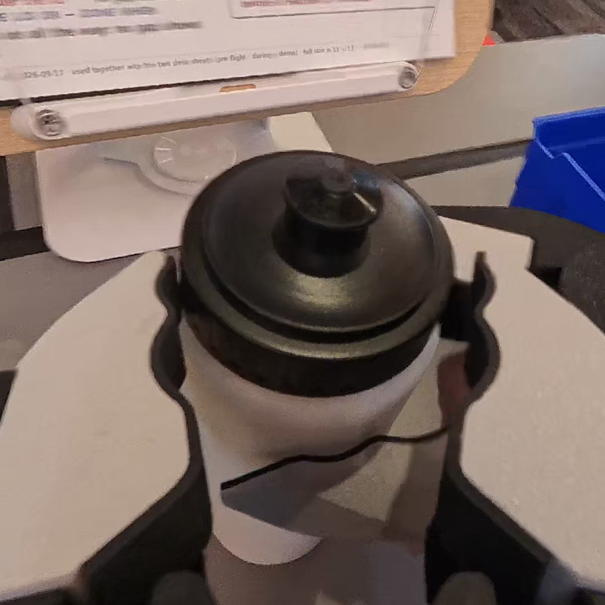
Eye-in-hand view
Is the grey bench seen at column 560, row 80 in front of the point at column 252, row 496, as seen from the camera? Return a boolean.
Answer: False
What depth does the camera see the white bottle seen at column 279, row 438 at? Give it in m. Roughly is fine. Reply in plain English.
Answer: The white bottle seen at column 279, row 438 sits 0.13 m from the camera.
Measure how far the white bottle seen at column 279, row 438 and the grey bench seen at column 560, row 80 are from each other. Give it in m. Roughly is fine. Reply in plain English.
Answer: The Euclidean distance from the white bottle seen at column 279, row 438 to the grey bench seen at column 560, row 80 measures 0.60 m.
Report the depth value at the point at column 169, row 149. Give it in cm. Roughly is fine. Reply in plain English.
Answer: The z-distance from the camera to the point at column 169, row 149 is 43 cm.
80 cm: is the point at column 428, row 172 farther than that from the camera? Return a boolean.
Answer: False
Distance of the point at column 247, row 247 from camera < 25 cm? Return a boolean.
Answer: True
